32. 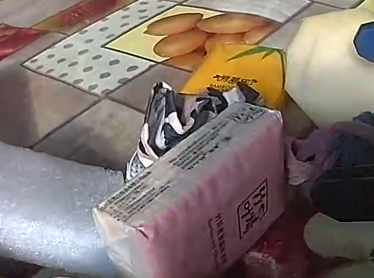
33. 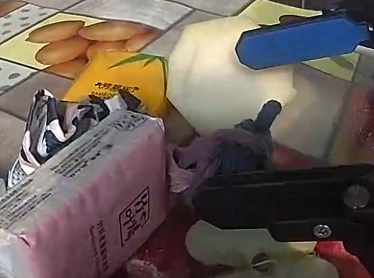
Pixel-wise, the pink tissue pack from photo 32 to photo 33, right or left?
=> Left.
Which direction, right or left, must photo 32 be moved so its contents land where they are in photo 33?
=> Left.
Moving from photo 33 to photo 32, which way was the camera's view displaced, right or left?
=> Left.
